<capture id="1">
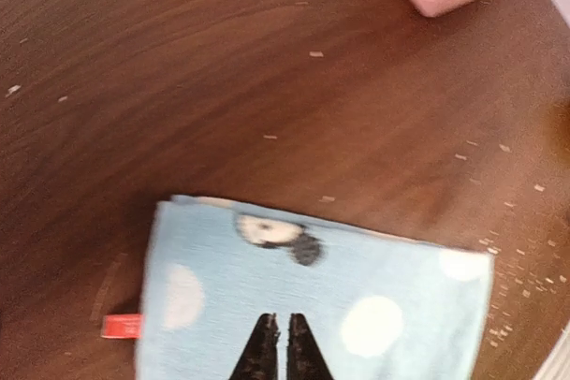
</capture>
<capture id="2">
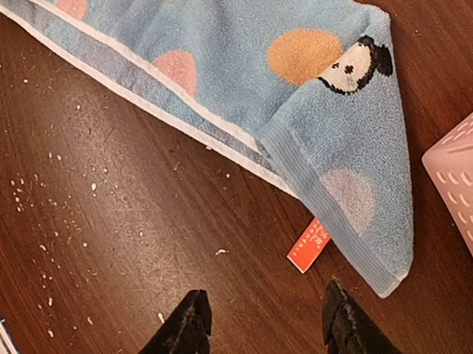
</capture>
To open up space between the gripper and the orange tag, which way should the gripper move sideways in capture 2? left
